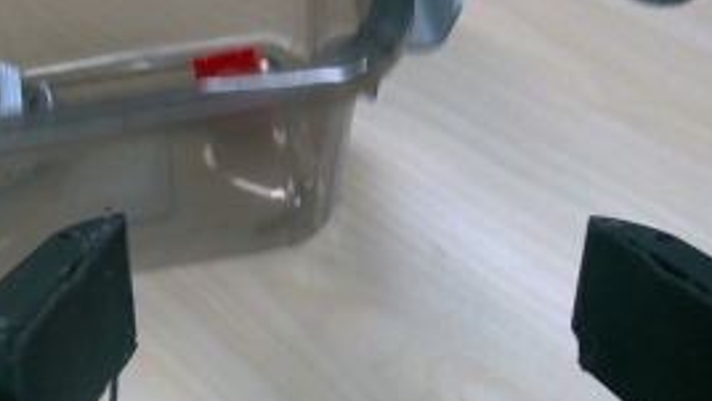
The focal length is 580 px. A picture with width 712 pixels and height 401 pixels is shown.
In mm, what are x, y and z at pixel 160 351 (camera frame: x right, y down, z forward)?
(-81, 63, 231)

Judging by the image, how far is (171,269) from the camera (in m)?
0.248

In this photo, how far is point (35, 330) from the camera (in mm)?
63

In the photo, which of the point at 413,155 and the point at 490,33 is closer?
the point at 413,155

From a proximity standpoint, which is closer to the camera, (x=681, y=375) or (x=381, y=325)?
(x=681, y=375)

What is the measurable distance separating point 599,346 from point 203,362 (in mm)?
174

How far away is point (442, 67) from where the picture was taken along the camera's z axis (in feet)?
1.005

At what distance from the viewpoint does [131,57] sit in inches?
11.96

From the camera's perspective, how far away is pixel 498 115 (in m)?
0.293

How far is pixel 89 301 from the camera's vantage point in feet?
0.248

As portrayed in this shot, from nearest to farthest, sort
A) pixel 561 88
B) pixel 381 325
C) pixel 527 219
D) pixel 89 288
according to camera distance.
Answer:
pixel 89 288, pixel 381 325, pixel 527 219, pixel 561 88

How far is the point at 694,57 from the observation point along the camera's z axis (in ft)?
1.028

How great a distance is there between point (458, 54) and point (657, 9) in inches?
4.50

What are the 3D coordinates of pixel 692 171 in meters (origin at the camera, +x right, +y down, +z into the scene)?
(0.153, -0.013, 0.280)

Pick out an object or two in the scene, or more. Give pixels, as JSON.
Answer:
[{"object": "red brick", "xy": [224, 67]}]

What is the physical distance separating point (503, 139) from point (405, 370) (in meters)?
0.122

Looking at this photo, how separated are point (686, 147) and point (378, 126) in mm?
145

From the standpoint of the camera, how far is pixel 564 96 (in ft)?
0.981
